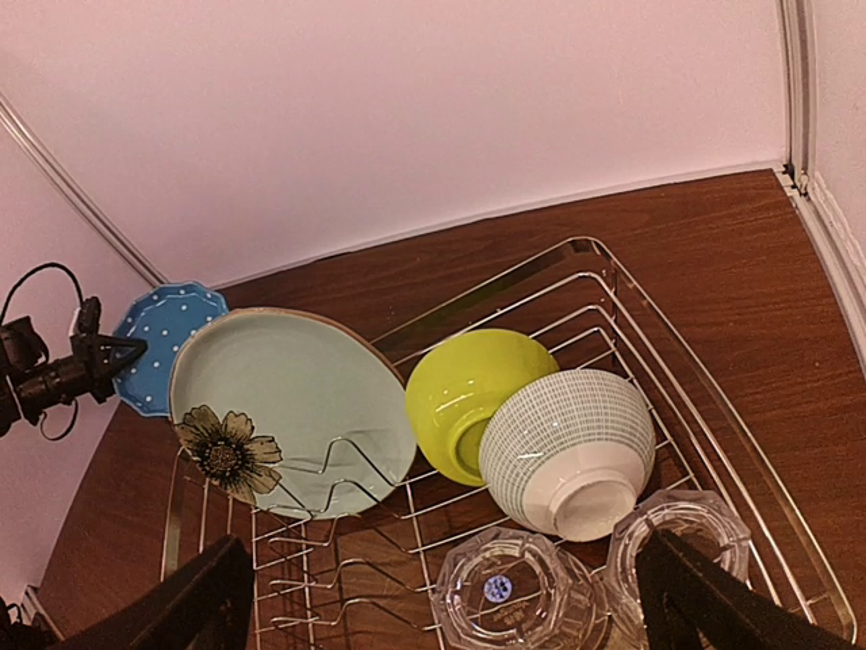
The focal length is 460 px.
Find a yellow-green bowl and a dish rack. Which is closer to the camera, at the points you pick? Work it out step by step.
Yellow-green bowl: pixel (467, 375), depth ~ 27.7 cm
Dish rack: pixel (347, 581), depth ~ 33.6 cm
Depths: 27.7 < 33.6
Closer: yellow-green bowl
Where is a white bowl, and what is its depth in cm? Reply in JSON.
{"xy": [570, 446], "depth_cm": 22.4}
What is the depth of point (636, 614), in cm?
15.5
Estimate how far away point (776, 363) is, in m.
0.289
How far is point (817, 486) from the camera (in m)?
0.221
